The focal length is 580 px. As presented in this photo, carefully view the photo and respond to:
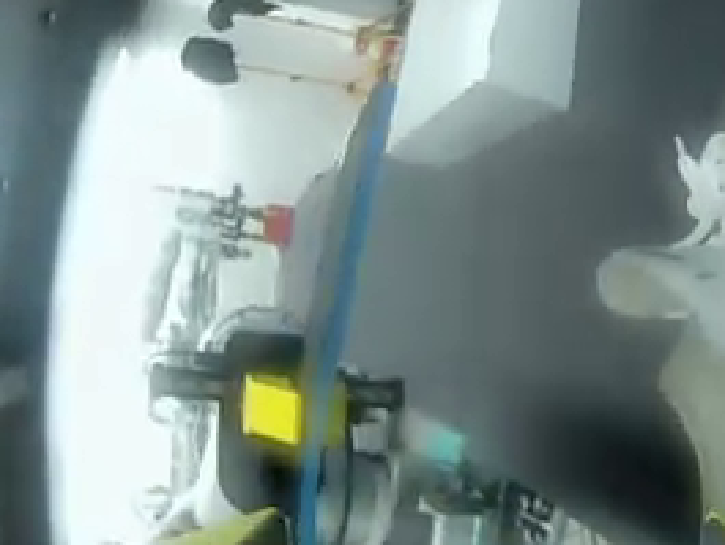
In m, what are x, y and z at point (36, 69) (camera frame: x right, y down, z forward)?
(-3.027, -1.801, 4.387)

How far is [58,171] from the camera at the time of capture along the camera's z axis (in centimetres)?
459.8

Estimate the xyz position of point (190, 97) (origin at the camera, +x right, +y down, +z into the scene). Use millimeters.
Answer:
(-1577, -1527, 4814)

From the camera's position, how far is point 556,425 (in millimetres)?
498

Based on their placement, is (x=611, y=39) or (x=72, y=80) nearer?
(x=611, y=39)

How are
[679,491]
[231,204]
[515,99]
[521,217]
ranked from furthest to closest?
[231,204] → [521,217] → [515,99] → [679,491]

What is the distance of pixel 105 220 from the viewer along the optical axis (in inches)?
182.55

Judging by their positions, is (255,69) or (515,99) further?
(255,69)

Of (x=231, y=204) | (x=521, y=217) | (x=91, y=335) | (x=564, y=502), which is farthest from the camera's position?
(x=91, y=335)

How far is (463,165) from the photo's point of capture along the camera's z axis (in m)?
0.839

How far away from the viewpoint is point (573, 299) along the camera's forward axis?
0.503 m

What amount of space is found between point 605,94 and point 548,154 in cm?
10.7

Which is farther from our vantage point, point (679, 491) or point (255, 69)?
point (255, 69)

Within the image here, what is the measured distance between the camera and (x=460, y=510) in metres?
1.919

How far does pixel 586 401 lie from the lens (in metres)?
0.459

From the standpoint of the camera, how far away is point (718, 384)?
20.6 centimetres

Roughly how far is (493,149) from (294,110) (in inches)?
173.96

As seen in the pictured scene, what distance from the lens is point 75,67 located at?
4664 mm

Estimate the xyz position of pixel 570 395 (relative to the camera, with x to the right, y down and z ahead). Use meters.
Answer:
(0.184, 0.111, 0.486)

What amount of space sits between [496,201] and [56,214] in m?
4.848

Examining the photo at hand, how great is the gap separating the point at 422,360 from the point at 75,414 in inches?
177.24

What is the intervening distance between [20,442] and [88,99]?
9.815 feet

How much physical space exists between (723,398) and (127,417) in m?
4.887
